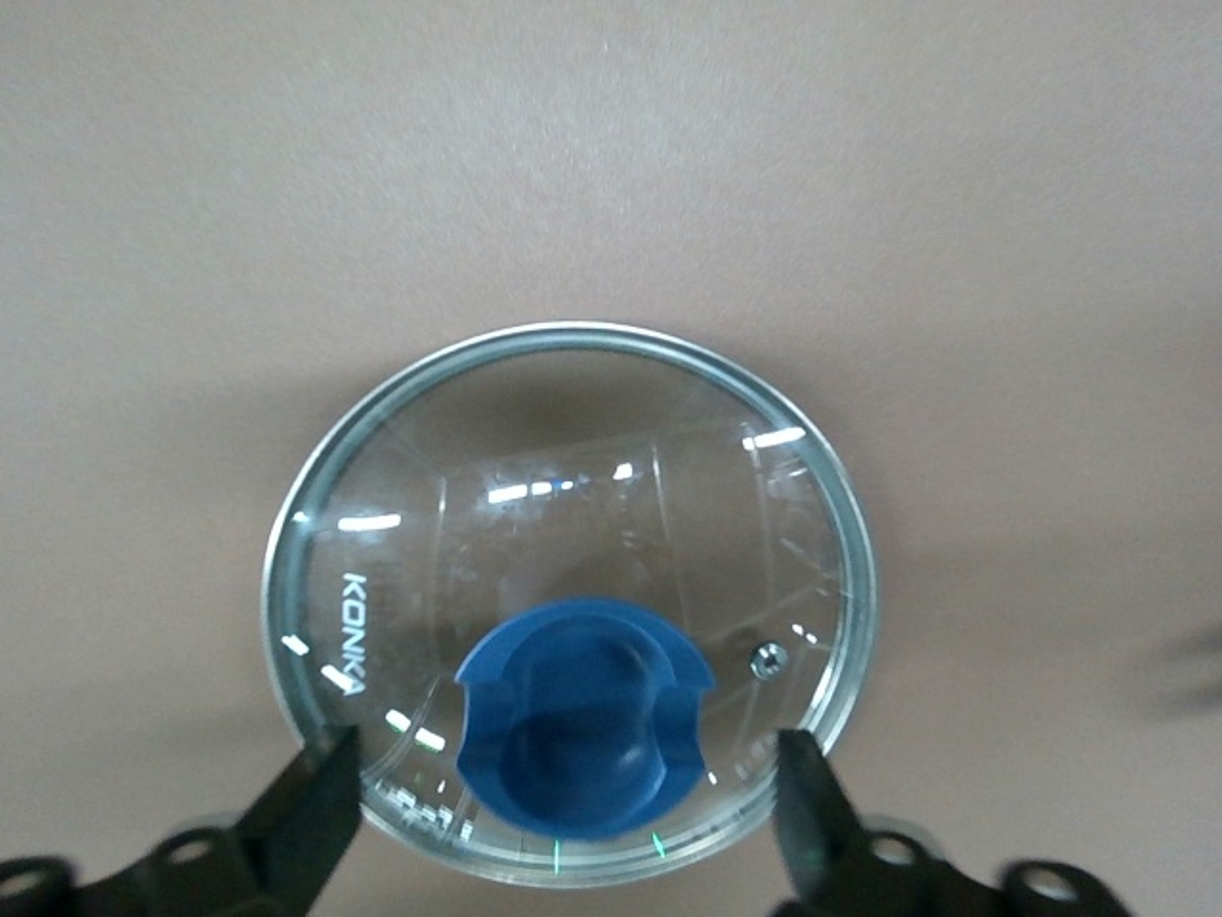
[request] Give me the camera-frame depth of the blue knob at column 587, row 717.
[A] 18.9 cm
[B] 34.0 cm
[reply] [A] 18.9 cm
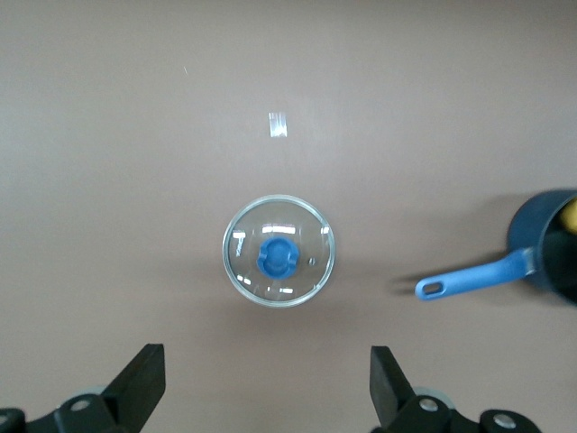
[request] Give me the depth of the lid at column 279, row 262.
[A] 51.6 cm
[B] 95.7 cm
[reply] [A] 51.6 cm
